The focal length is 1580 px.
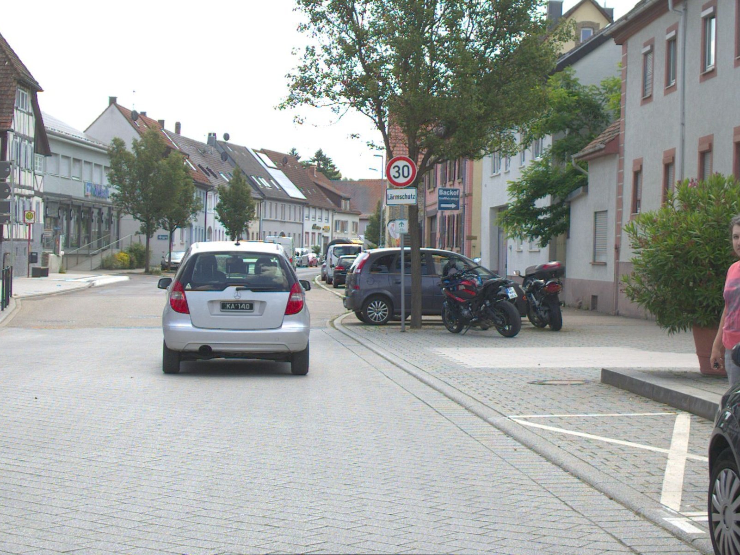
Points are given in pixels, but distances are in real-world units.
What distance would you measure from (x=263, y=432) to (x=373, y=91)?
717 inches

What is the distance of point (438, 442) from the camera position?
12317mm

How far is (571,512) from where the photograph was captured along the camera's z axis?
903 cm

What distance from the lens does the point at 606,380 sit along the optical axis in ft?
57.6

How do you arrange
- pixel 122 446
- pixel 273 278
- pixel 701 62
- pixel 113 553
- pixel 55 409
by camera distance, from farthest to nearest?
pixel 701 62
pixel 273 278
pixel 55 409
pixel 122 446
pixel 113 553

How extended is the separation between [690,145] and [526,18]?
20.2 feet

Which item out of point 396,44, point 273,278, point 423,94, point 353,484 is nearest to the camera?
point 353,484

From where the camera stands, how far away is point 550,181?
46.7 meters

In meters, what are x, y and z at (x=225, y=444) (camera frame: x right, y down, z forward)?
(-1.10, 1.26, 11.98)

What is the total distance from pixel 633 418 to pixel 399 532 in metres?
5.83

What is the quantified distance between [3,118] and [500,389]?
5579 centimetres

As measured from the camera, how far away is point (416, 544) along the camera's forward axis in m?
8.03

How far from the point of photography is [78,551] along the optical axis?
780 cm

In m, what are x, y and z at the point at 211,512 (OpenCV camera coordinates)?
(-0.91, 1.34, 9.10)

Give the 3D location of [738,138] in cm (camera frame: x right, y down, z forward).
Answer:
(700, -261, 3017)

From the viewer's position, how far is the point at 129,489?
9.80 m

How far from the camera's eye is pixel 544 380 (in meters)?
17.9

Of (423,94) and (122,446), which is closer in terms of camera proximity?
(122,446)

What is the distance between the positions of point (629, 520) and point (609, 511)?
0.19 metres

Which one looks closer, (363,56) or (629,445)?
(629,445)

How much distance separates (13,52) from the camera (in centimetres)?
7110

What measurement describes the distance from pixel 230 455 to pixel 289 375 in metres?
7.12

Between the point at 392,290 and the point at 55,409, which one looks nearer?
the point at 55,409
